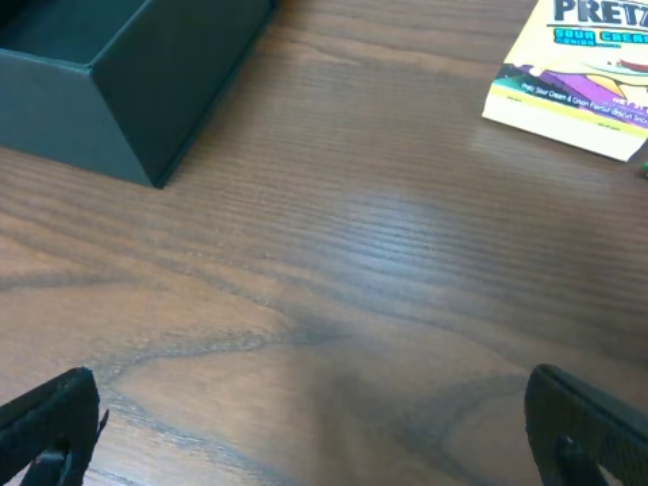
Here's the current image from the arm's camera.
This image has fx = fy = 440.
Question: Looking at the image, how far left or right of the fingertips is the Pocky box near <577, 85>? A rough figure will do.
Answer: right 14cm

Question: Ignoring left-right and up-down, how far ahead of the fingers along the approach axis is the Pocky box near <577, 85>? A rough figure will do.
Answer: 17cm

